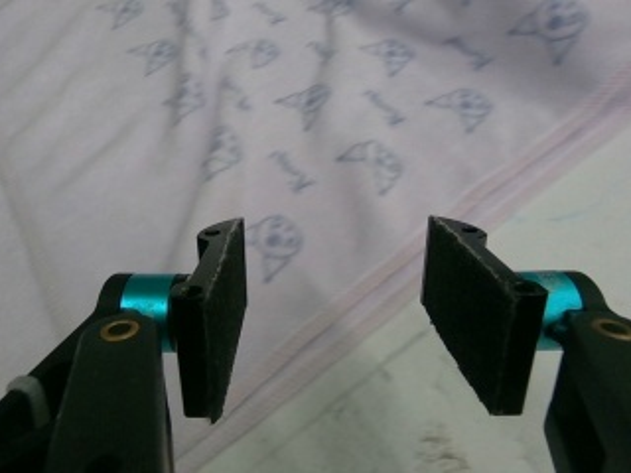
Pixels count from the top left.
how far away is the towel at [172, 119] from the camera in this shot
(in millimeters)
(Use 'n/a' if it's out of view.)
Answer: 218 millimetres
